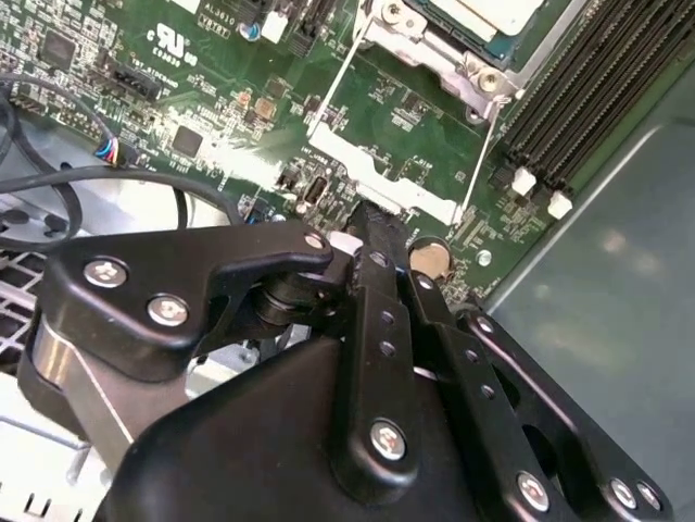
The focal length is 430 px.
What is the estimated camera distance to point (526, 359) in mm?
113

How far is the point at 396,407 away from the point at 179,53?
0.165 meters

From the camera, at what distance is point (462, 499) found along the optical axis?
0.067 m

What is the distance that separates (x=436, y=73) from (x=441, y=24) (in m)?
0.018

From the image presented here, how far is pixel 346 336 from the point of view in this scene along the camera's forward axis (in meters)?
0.088

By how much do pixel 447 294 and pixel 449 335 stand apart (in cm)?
12.4

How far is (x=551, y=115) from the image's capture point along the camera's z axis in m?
0.178

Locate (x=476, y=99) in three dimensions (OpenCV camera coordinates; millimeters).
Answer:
(53, -65, 174)

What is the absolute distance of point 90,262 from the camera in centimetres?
7.0

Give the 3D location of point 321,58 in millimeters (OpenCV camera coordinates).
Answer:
(-9, -80, 172)

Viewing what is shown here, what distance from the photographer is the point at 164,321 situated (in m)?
0.067

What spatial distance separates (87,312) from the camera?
0.210 feet

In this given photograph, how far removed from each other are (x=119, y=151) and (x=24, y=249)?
7.4 cm

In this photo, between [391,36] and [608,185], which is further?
[608,185]

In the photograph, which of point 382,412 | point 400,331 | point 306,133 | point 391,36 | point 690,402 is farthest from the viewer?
point 690,402

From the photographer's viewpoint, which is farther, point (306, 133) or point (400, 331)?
point (306, 133)

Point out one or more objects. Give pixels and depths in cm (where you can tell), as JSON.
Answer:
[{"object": "coin cell battery", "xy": [433, 260], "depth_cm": 20.6}, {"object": "cpu cover", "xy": [375, 179]}]

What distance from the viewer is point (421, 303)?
4.68 inches
